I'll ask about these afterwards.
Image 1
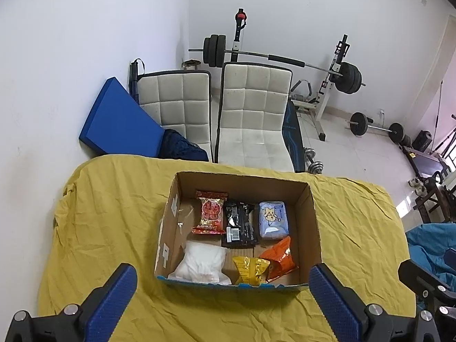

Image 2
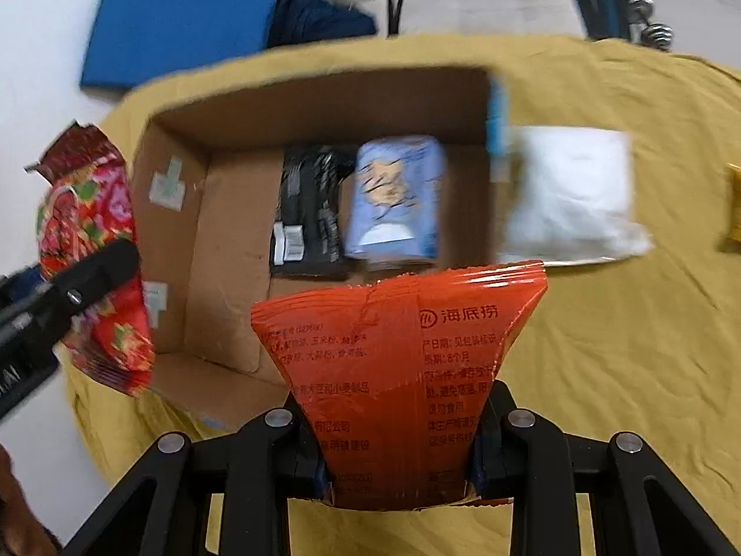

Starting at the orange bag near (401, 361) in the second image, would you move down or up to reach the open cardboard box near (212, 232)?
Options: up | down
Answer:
up
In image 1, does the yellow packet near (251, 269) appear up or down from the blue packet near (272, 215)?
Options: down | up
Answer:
down
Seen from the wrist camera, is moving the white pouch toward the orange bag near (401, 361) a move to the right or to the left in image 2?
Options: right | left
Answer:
left
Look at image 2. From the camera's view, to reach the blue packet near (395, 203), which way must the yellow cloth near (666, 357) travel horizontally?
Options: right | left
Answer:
left
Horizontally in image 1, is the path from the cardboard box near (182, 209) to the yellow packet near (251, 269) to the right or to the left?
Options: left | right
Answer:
right
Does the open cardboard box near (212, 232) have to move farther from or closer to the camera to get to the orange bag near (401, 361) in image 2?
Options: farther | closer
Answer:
closer
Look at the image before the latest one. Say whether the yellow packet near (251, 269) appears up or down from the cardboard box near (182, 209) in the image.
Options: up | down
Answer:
down
